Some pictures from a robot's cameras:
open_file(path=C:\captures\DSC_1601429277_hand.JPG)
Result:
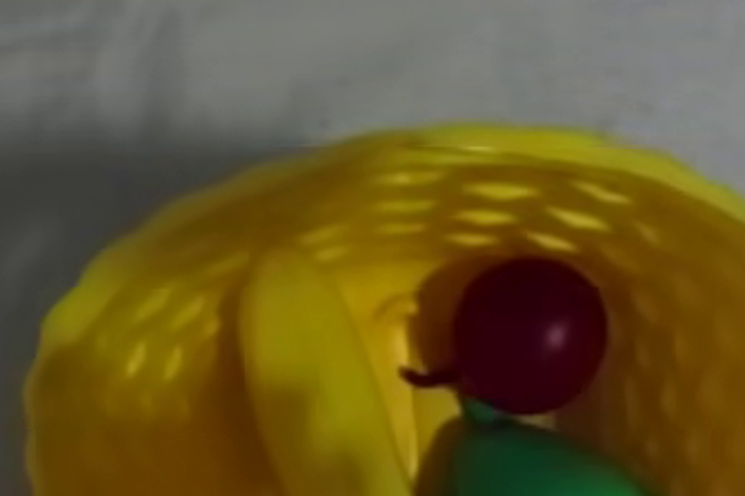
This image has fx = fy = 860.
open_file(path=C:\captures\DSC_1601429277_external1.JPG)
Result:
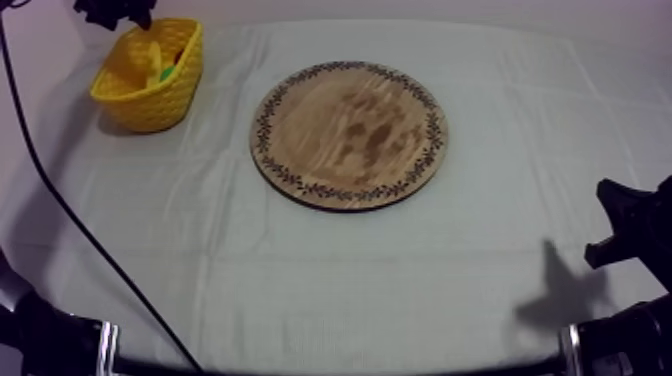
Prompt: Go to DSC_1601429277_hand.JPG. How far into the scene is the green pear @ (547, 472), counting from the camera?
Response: 25.4 centimetres

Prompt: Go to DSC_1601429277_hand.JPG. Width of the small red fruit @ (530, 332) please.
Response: 5.1 centimetres

